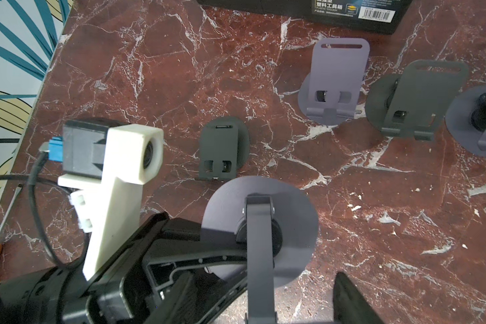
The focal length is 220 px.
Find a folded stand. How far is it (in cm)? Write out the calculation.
Location: (221, 147)
Endpoints: (199, 147), (249, 149)
Span in the image = sqrt((249 - 199)^2 + (149 - 147)^2) = 50 px
Real span: about 7.5 cm
Depth = focal length * real span / span in the image = 220 * 7.5 / 50 = 33.0 cm
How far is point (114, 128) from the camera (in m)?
0.128
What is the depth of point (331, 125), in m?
0.320
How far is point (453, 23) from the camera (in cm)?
31.2
